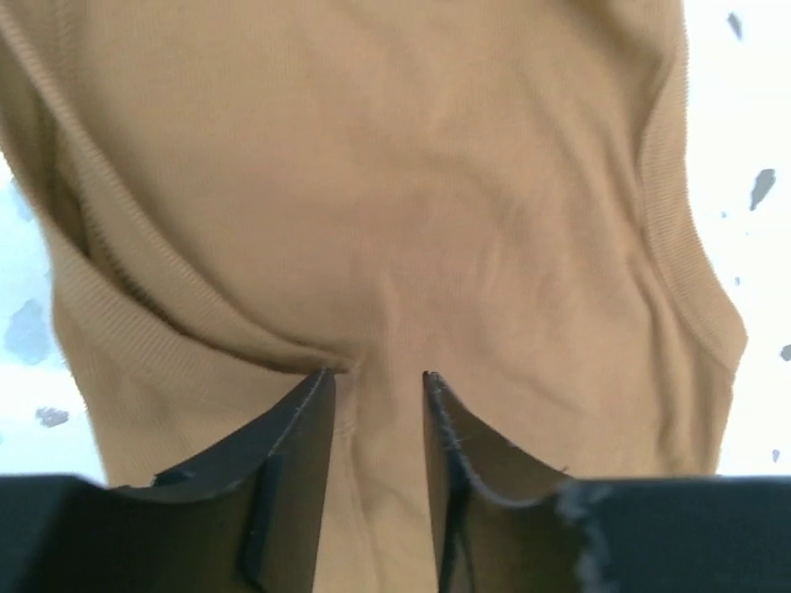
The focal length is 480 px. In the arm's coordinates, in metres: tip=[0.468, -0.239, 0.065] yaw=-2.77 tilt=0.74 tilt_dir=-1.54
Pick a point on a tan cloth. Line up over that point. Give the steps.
Tan cloth: at (386, 192)
Going straight down, the gripper lands at: (349, 347)
Offset right in the image ~ 0.015 m
Offset up in the image ~ 0.060 m
Image right, in the arm's axes = (cos(yaw), sin(yaw)) = (cos(-2.77), sin(-2.77)) = (-0.932, -0.363)
Image up, in the arm's axes = (-sin(yaw), cos(yaw)) = (0.363, -0.932)
Move = offset right * image right + offset up * image up = 0.015 * (-0.932, -0.363) + 0.060 * (0.363, -0.932) = (0.008, -0.061) m
Target = tip + move = (0.468, -0.239) + (0.008, -0.061) = (0.476, -0.300) m
Distance to move = sqrt(0.008**2 + (-0.061)**2) = 0.062 m
Lined up to begin with (within 0.02 m)? 0.062 >= 0.02, so no
